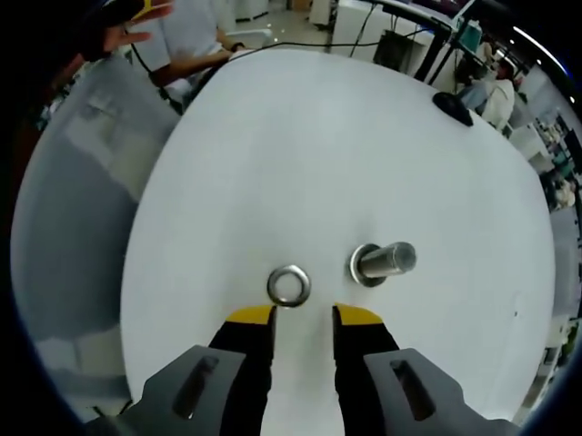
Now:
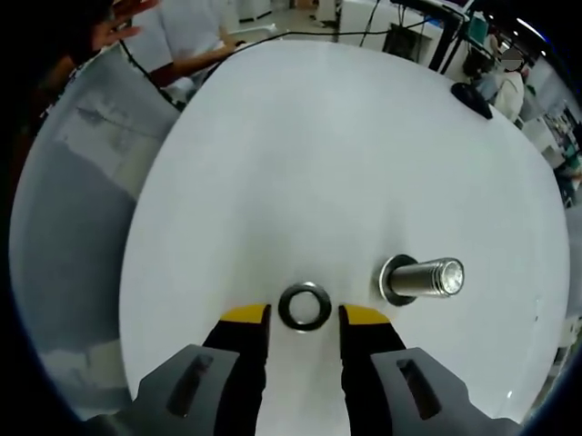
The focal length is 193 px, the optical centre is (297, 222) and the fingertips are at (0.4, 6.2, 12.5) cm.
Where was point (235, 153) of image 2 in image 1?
[232, 157]
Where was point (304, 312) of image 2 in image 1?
[288, 291]
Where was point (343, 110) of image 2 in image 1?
[330, 119]
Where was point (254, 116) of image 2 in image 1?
[250, 123]
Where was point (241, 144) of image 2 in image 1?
[237, 149]
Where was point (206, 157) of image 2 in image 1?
[206, 159]
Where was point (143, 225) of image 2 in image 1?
[145, 225]
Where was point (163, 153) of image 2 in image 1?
[165, 155]
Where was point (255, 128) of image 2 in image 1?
[251, 134]
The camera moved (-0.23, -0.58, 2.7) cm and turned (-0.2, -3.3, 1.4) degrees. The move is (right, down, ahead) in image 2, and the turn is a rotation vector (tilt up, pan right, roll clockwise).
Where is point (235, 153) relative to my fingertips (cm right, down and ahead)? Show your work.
In image 1: (232, 157)
Lens distortion: small
Corrected for the turn = (232, 157) rotated by (0.2, 3.3, -1.4) degrees = (243, 159)
Disparity in x = 243 - 235 = 8 px, too small to triangulate
Depth ~ 15.9 cm
Right of the camera ~ -5.5 cm
Down from the camera ~ -6.1 cm
Offset = (right, down, depth) - fingertips = (-5.5, -6.1, 15.9) - (0.4, 6.2, 12.5) = (-5.9, -12.3, 3.4) cm
Between the fingers? no
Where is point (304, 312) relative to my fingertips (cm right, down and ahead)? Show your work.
In image 1: (288, 291)
Lens distortion: too large to triangulate
Depth ~ 11.9 cm
Right of the camera ~ 0.5 cm
Down from the camera ~ 6.1 cm
Offset = (right, down, depth) - fingertips = (0.5, 6.1, 11.9) - (0.4, 6.2, 12.5) = (0.1, -0.1, -0.6) cm
Between the fingers? yes
